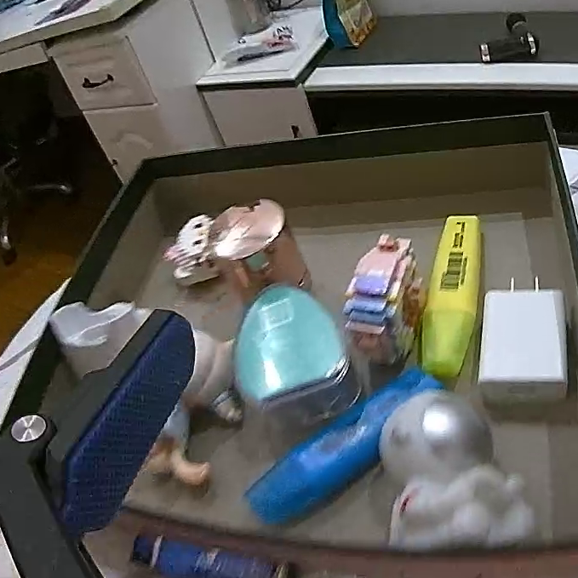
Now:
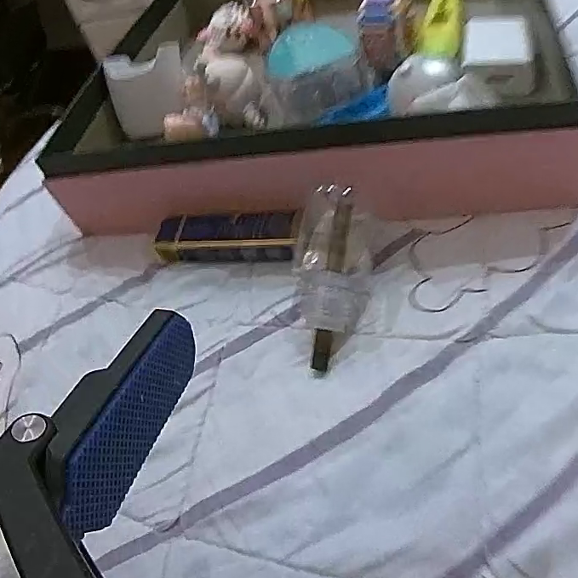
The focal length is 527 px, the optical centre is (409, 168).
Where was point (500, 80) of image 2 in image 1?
[525, 390]
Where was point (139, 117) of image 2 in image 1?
hidden
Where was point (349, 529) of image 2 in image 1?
out of view
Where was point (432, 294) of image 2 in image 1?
out of view
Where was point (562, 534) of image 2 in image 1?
out of view
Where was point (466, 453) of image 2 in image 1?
out of view
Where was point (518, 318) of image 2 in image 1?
out of view
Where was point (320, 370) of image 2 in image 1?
out of view
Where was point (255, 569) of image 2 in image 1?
out of view
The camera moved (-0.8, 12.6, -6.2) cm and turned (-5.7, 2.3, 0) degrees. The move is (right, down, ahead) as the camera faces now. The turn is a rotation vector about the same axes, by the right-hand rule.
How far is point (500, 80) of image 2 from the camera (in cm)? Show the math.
Match in image 1: (525, 390)
Lens distortion: too large to triangulate
Estimated depth ≈ 28.7 cm
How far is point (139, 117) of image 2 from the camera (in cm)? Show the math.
Match in image 1: hidden, so can't triangulate
Estimated depth ≈ 30.4 cm
